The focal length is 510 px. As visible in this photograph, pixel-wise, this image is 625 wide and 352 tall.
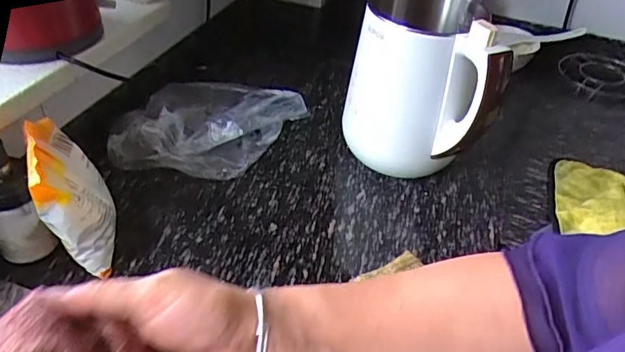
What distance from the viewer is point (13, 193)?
0.53 metres

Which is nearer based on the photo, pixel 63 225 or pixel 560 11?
pixel 63 225

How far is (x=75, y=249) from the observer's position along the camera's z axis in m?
0.55

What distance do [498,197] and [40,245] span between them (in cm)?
58.0

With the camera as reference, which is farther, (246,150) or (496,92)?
(246,150)

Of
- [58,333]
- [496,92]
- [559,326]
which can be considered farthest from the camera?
[496,92]

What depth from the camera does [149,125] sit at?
669mm

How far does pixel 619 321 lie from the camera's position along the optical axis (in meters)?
0.25

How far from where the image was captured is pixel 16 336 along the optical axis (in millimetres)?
234

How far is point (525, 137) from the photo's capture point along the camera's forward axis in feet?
2.78

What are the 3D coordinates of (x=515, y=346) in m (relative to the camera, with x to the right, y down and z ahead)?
(0.121, 0.102, 0.304)

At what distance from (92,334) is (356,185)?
48.9 centimetres

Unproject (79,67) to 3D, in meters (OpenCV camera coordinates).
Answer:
(-0.277, -0.129, 0.608)

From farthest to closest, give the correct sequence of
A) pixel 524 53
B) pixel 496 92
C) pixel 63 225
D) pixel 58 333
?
pixel 524 53
pixel 496 92
pixel 63 225
pixel 58 333

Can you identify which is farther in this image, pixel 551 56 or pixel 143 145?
pixel 551 56

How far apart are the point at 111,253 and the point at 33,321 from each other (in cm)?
34.5

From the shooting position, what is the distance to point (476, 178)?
2.377ft

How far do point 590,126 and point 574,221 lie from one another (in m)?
0.26

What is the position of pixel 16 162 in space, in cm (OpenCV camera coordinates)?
(-30.9, -1.4, 53.3)

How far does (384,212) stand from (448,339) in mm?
380

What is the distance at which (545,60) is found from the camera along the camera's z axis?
3.114ft

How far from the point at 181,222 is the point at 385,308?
1.317ft

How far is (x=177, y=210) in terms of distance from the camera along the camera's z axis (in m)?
0.66
